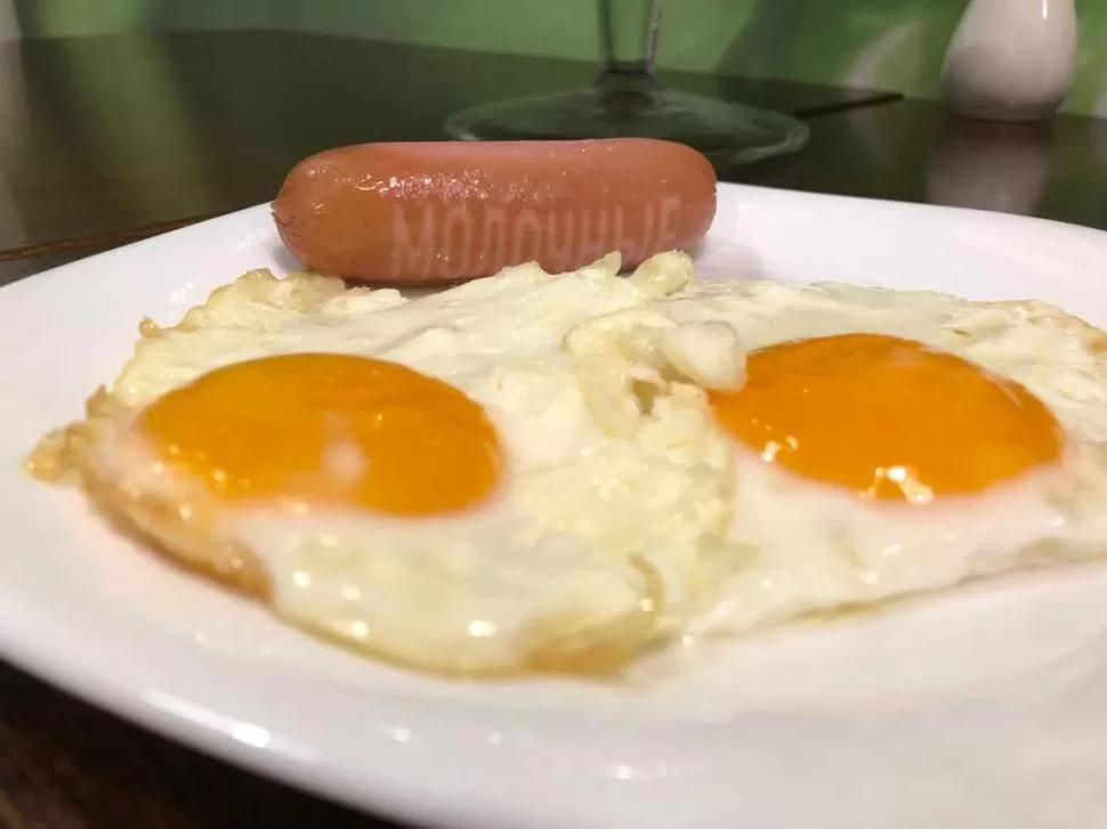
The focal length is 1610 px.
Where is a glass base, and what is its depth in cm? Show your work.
Location: (637, 121)
Edges: (449, 118), (808, 131)
Apparent span = √((808 − 449)² + (131 − 118)²) = 359 px
Real span ≈ 9.3 cm
Depth = focal length × real span ÷ apparent span = 1610 × 9.3 ÷ 359 = 41.7 cm
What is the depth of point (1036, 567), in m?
0.192
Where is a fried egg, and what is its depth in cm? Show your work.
Location: (419, 465)
Edges: (48, 437), (727, 511)
Apparent span = √((727 − 48)² + (511 − 437)²) = 683 px
Real span ≈ 8.0 cm
Depth = focal length × real span ÷ apparent span = 1610 × 8.0 ÷ 683 = 18.9 cm
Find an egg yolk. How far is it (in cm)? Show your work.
Location: (326, 436)
Edges: (142, 419), (501, 453)
Apparent span = √((501 − 142)² + (453 − 419)²) = 361 px
Real span ≈ 4.3 cm
Depth = focal length × real span ÷ apparent span = 1610 × 4.3 ÷ 361 = 19.2 cm
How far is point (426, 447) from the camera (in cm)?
19.0
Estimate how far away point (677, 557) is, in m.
0.183
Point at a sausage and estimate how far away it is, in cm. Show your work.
Location: (492, 206)
Edges: (273, 217), (714, 193)
Apparent span = √((714 − 273)² + (217 − 193)²) = 442 px
Real span ≈ 7.4 cm
Depth = focal length × real span ÷ apparent span = 1610 × 7.4 ÷ 442 = 27.0 cm
